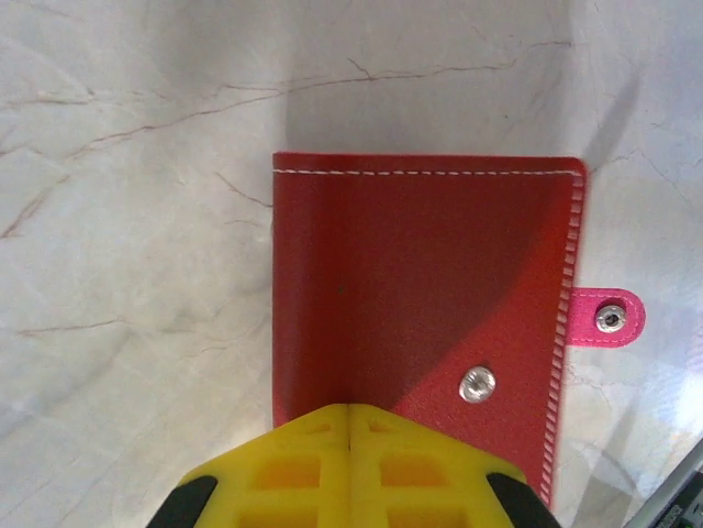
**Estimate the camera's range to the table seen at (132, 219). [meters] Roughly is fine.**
0.08m or so.

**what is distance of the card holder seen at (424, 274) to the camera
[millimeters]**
About 90mm.

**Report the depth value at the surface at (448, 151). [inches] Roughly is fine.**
About 5in.

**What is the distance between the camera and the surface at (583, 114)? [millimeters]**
169mm or so.

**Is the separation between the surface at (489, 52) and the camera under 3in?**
No.

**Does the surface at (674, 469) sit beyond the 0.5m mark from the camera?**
No.

